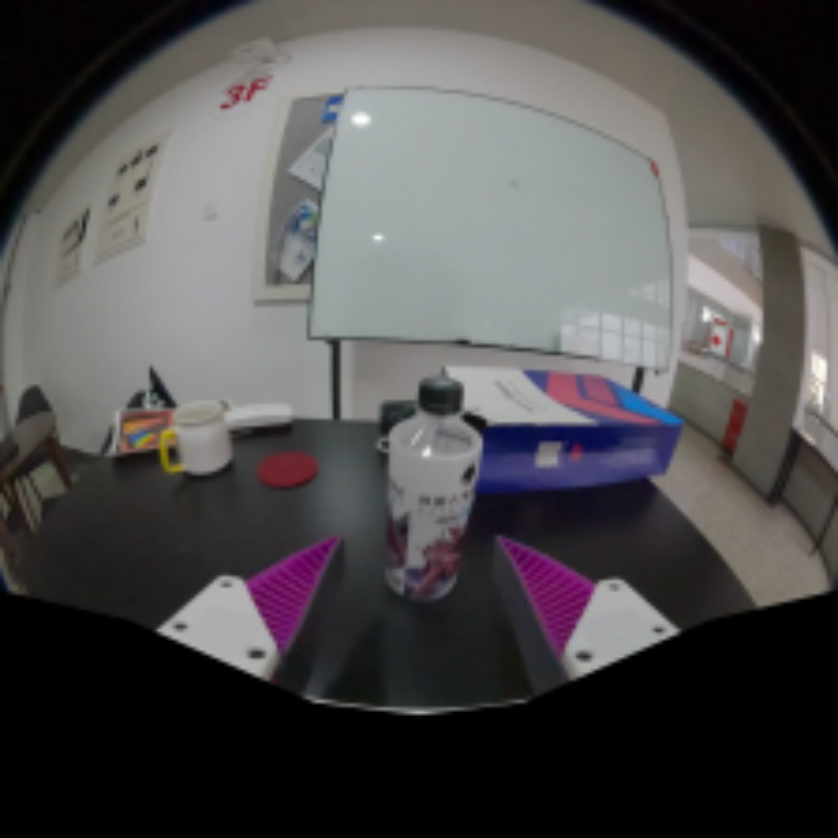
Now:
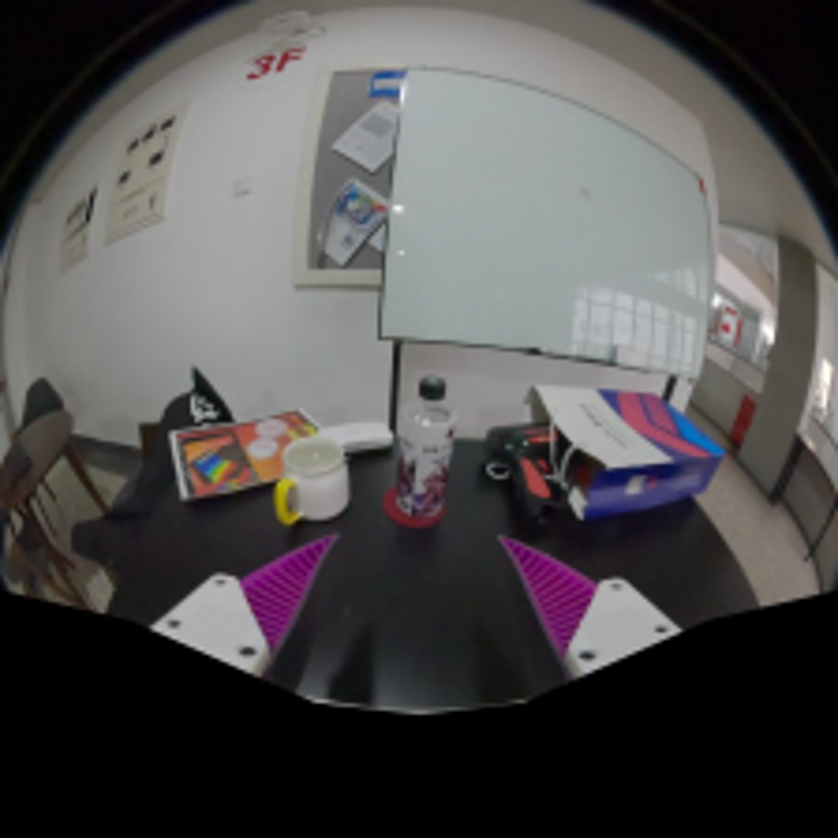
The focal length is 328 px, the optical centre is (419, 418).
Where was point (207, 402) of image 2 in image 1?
[159, 398]
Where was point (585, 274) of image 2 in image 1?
[517, 264]
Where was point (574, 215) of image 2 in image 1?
[502, 207]
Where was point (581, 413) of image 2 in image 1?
[494, 389]
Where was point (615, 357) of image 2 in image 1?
[559, 346]
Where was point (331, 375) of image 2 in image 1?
[287, 389]
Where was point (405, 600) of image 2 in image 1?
[239, 543]
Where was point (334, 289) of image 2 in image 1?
[289, 305]
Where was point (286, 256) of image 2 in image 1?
[246, 274]
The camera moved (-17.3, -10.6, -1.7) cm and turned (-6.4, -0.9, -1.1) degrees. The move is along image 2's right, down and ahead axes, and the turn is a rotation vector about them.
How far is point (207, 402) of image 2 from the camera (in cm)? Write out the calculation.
Match in image 1: (159, 398)
Lens distortion: too large to triangulate
Depth by eye ≈ 70.9 cm
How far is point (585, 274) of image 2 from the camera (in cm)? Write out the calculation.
Match in image 1: (517, 264)
Lens distortion: too large to triangulate
Depth by eye ≈ 77.2 cm
